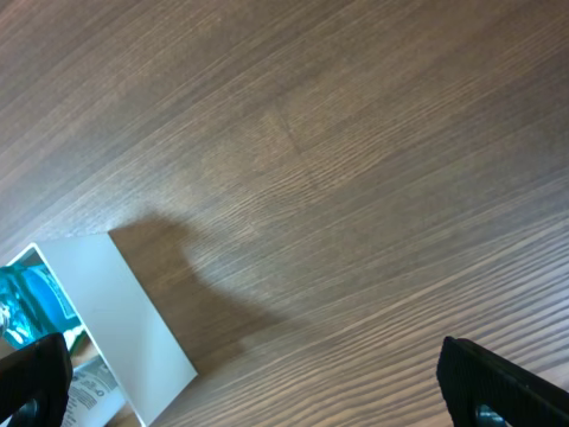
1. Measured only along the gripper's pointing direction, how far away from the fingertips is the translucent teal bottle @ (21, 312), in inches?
6.7 inches more.
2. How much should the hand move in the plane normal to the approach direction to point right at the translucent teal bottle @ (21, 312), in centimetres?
It's 19.4 centimetres left and 12.7 centimetres down in the gripper's frame.
